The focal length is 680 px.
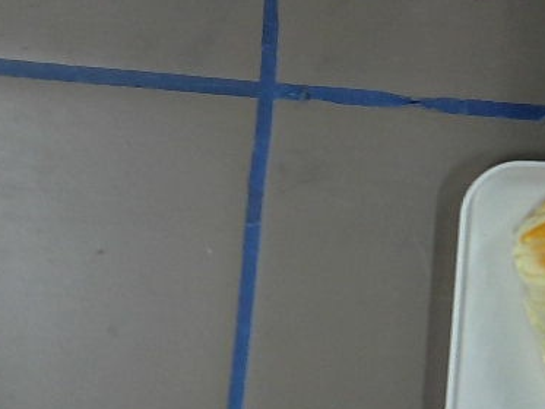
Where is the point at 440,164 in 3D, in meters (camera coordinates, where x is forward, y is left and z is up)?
(0.425, -0.106, 0.025)

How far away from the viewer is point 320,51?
412mm

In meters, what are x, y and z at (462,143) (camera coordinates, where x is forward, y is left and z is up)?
(0.423, -0.119, 0.038)

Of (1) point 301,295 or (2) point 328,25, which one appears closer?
(2) point 328,25

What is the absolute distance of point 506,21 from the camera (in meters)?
0.410

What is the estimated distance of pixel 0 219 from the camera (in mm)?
425

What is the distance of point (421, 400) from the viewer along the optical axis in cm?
45.0

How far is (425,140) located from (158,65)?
17.1 cm

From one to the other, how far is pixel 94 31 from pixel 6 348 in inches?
8.21

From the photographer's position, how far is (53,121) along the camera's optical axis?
1.363 ft

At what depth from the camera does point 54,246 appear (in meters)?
0.429

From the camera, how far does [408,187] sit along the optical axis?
427 millimetres

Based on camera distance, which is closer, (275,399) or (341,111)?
(341,111)

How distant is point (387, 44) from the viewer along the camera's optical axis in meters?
0.412

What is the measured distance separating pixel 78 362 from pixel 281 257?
148 millimetres

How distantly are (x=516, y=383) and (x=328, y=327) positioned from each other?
131 mm

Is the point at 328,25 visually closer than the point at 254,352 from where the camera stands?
Yes

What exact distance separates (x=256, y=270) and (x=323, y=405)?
10.2cm

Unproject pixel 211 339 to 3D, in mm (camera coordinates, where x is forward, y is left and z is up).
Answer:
(441, 40, -87)

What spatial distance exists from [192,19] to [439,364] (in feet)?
0.889

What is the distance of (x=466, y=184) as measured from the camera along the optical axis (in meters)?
0.427
